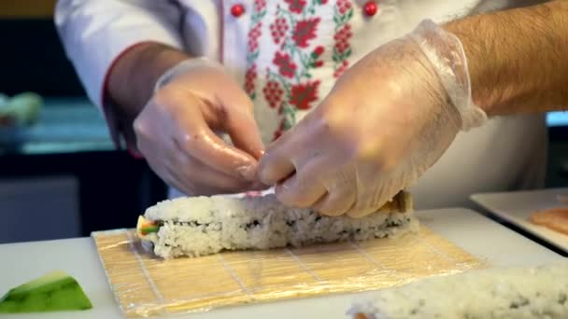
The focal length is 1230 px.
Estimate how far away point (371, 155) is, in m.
0.780
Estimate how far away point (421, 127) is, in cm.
79.2
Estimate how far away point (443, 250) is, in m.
0.836
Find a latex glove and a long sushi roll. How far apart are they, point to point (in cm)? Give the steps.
Latex glove: at (376, 126), depth ≈ 77.6 cm
Long sushi roll: at (258, 225), depth ≈ 84.1 cm
Offset in the image plane ≈ 10.1 cm
Depth offset = 84.1 − 77.6 = 6.5 cm
Distance = √(offset in the image plane² + depth offset²) = √(10.1² + 6.5²) = 12.0 cm
